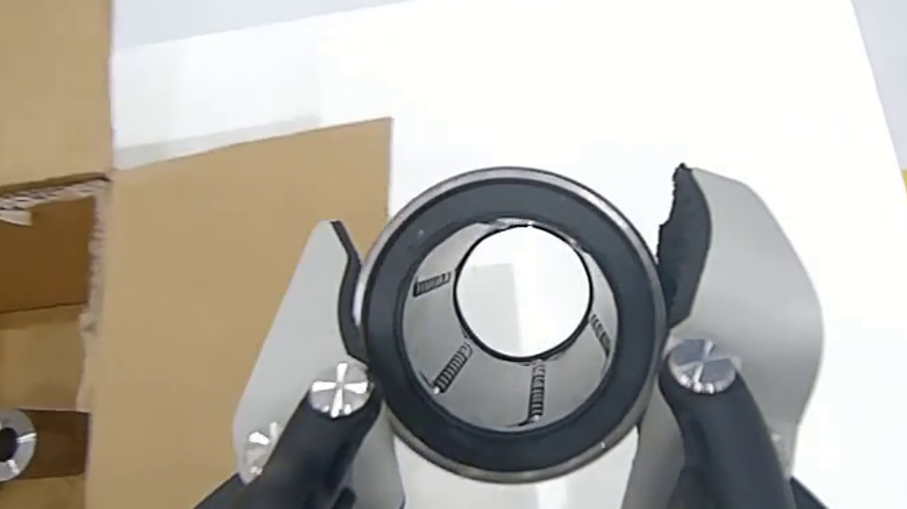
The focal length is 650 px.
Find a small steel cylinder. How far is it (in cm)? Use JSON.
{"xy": [15, 444], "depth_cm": 34.3}
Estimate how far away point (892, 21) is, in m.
1.070
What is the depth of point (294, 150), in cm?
24.0
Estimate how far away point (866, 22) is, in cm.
107.5
